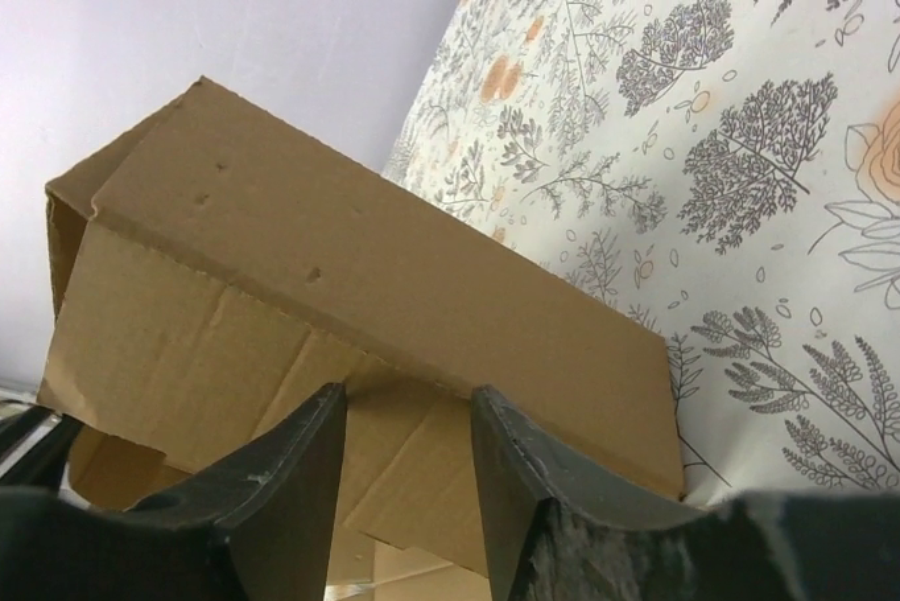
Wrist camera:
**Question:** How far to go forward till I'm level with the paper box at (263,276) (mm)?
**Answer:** Approximately 12 millimeters.

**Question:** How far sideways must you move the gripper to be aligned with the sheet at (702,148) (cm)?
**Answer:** It's 11.5 centimeters to the right.

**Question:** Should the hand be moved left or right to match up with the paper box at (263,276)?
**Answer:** Left.

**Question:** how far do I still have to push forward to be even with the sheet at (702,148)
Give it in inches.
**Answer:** The sheet at (702,148) is 4.5 inches ahead.

